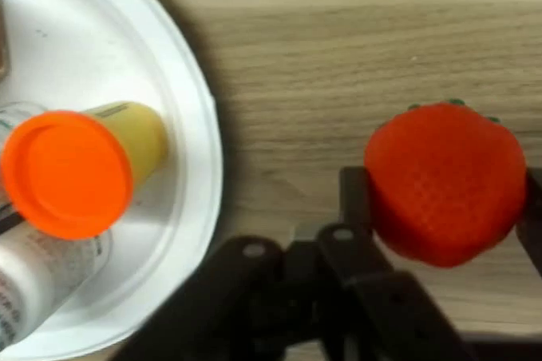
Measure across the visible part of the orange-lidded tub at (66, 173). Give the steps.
True span ~ 4.9 cm
Edges: (78, 112), (94, 237)
Span in pixels = sqrt((94 - 78)**2 + (237 - 112)**2) = 126 px
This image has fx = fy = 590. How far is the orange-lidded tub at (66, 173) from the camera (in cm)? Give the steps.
Depth = focal length * true span / span in pixels = 590 * 4.9 / 126 = 22.9 cm
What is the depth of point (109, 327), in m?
0.28
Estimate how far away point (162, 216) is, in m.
0.28
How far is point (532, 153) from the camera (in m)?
0.26
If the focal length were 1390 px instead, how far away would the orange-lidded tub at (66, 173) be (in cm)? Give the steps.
Depth = focal length * true span / span in pixels = 1390 * 4.9 / 126 = 54.1 cm
